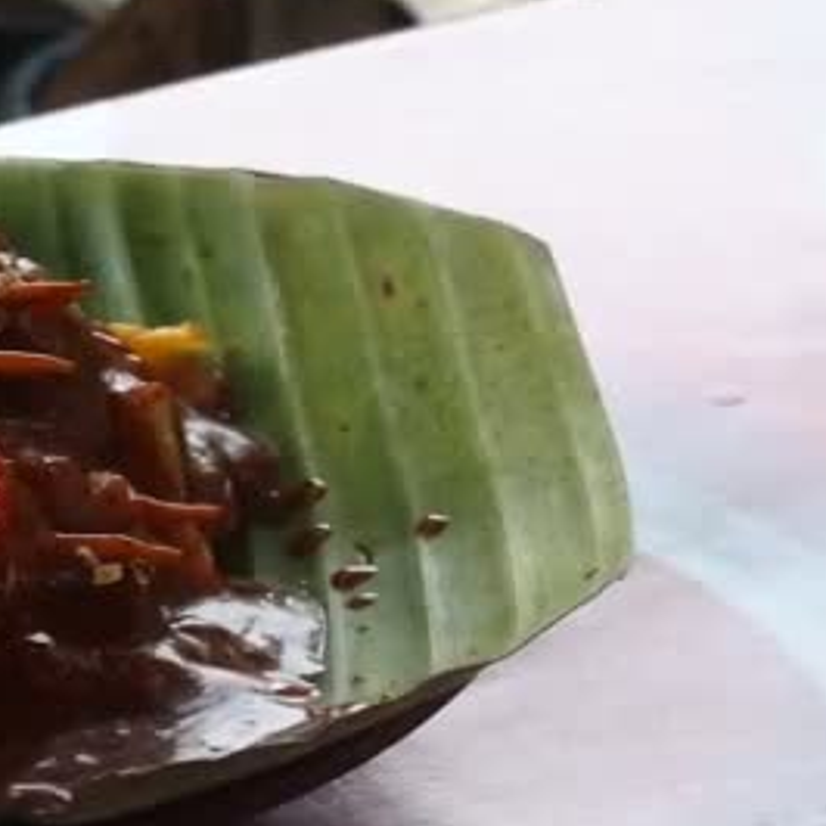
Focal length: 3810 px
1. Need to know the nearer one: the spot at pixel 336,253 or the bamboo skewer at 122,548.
the bamboo skewer at 122,548
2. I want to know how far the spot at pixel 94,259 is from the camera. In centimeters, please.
approximately 66.7 centimeters
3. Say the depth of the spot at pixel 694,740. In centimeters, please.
approximately 59.6 centimeters
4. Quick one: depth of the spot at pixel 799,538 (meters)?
approximately 0.653 meters
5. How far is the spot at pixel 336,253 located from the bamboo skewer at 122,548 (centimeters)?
approximately 11.2 centimeters
